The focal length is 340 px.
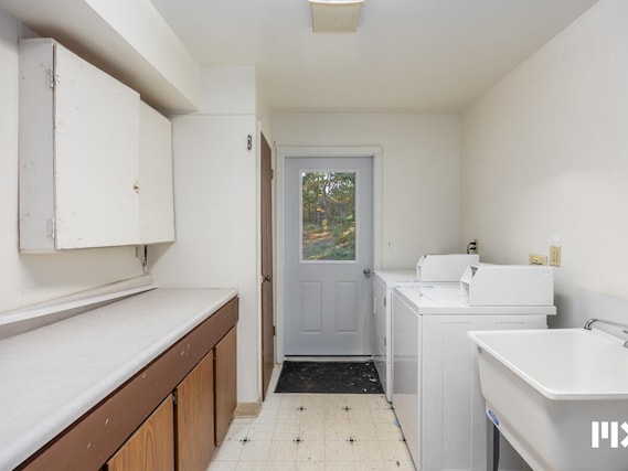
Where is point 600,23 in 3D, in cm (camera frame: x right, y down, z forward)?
(133, -98, 158)

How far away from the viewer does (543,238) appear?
200 centimetres

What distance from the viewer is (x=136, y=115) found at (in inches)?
70.2

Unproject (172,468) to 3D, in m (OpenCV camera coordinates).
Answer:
(-0.56, 0.92, 1.36)

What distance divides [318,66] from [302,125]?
0.99 m

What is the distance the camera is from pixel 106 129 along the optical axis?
1564 millimetres

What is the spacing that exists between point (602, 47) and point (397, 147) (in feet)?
5.79

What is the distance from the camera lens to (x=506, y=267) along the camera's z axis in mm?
1781

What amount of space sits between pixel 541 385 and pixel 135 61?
6.92 feet

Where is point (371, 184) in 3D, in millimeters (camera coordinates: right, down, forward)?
(559, -496, 3347)

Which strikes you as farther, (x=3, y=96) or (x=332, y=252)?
(x=332, y=252)

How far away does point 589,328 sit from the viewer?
1.53 m

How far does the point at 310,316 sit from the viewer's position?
339cm

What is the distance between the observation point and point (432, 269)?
2530 millimetres

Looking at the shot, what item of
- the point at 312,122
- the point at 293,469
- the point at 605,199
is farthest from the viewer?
the point at 312,122

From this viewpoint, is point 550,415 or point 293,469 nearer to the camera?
point 550,415

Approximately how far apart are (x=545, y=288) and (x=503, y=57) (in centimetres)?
145

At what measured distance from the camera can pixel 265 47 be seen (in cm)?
206

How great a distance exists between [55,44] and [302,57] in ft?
4.30

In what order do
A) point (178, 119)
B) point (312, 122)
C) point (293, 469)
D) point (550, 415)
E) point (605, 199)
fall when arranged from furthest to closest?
1. point (312, 122)
2. point (178, 119)
3. point (293, 469)
4. point (605, 199)
5. point (550, 415)

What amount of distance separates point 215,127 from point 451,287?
193 centimetres

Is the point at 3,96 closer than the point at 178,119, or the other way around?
the point at 3,96

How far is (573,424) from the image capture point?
104 centimetres
